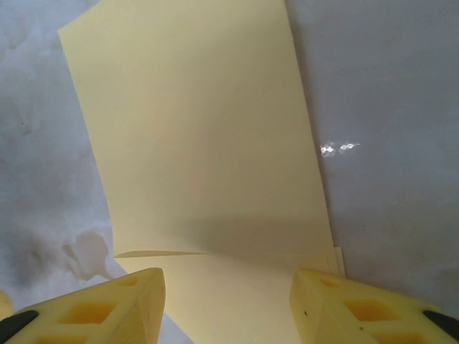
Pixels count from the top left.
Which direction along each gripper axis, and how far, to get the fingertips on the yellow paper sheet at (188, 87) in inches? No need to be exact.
1 in left / 2 in up / 1 in forward

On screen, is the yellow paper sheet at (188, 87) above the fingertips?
yes

